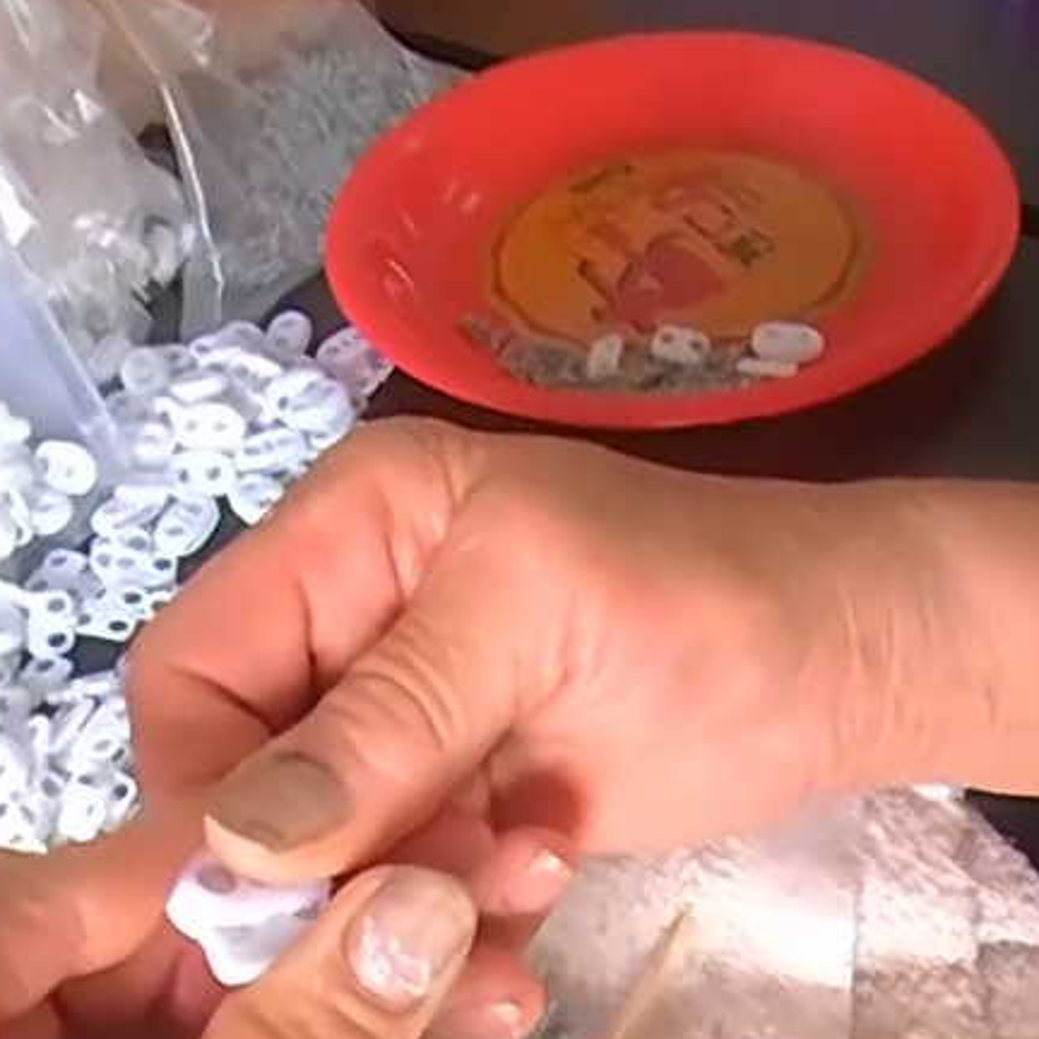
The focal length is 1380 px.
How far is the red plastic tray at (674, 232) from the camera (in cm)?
48.2
